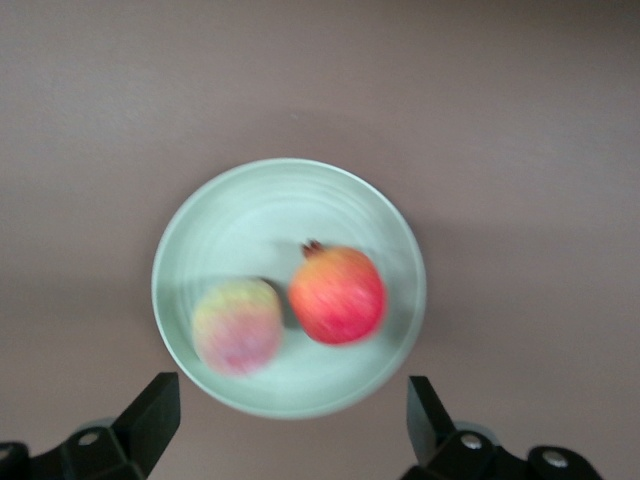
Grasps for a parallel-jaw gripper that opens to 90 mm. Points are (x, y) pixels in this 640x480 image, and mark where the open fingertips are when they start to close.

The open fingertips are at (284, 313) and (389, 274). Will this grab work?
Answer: Yes

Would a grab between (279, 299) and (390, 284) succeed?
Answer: Yes

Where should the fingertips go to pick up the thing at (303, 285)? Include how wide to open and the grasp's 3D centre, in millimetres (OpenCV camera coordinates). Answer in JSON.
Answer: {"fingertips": [[282, 312], [390, 275]], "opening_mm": 90, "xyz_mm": [11, 42, 308]}

